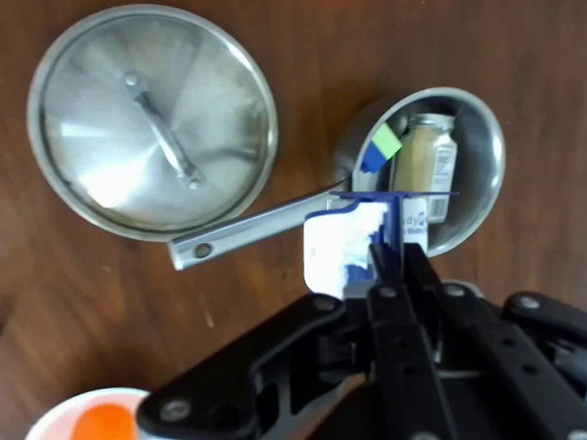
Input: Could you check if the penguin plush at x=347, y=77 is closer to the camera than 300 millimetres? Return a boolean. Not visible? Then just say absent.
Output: absent
